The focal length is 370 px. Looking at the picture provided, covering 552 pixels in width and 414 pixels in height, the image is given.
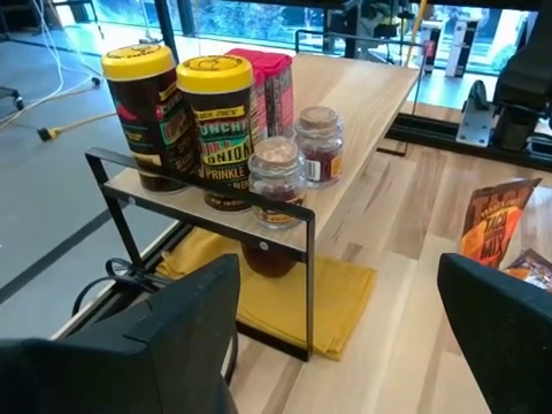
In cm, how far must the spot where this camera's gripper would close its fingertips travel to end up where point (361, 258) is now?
35.6

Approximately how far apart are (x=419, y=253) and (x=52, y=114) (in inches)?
111.03

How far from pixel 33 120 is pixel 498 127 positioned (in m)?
2.813

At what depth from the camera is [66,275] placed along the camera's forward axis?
4.867 ft

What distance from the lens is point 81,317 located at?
0.384 m

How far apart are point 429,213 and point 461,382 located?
0.241 metres

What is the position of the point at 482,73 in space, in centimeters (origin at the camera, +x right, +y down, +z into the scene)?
(173.9, -112.9, 301.9)

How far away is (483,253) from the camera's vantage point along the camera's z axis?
0.390 meters

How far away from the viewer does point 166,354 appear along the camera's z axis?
0.064 meters

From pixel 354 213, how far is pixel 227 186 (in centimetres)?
28.2

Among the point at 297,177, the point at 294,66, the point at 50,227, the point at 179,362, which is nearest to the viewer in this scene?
the point at 179,362

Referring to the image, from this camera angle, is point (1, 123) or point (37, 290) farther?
point (1, 123)

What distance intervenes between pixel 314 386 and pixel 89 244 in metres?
1.525

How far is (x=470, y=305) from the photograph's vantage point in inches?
3.34

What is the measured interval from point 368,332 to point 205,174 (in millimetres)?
227

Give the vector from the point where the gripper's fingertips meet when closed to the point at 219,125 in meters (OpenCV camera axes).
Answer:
(-0.055, -0.075, 0.145)

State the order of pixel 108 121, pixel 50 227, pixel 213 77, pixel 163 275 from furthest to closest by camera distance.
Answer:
pixel 108 121
pixel 50 227
pixel 163 275
pixel 213 77

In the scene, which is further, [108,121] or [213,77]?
[108,121]

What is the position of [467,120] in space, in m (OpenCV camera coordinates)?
(0.352, -0.159, 0.661)

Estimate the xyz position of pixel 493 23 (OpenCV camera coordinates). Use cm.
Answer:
(172.4, -145.2, 282.7)

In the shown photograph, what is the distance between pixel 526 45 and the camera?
50.5cm

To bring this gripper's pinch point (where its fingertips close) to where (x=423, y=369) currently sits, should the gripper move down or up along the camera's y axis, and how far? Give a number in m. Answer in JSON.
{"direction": "down", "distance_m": 0.132}

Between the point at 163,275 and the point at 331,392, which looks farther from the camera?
the point at 163,275

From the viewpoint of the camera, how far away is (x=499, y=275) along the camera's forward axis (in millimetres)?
84

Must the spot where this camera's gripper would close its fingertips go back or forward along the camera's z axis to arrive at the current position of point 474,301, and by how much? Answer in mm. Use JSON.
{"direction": "back", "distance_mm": 25}

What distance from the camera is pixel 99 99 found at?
2.763 meters

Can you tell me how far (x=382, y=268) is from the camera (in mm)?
435
